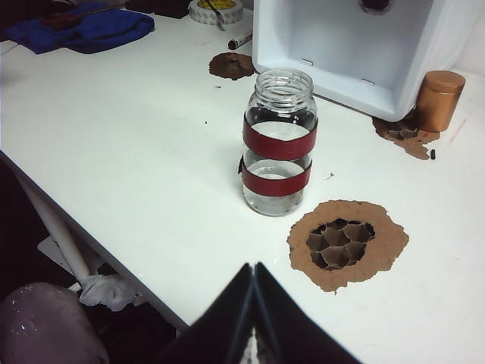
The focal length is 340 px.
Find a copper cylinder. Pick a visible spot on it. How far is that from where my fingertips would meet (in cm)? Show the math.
Where the fingertips would meet: pixel (214, 315), depth ≈ 9.6 cm
Copper cylinder: pixel (438, 99), depth ≈ 42.7 cm
Ahead = object depth − fingertip depth = 42.7 − 9.6 = 33.1 cm
Right of the fingertips ≈ 24.5 cm
Down from the fingertips ≈ -13.8 cm
Total distance = √(ahead² + right² + down²) = √(33.1² + 24.5² + (-13.8)²) = 43.4 cm
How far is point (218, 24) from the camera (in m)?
0.740
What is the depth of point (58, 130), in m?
0.448
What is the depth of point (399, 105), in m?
0.443
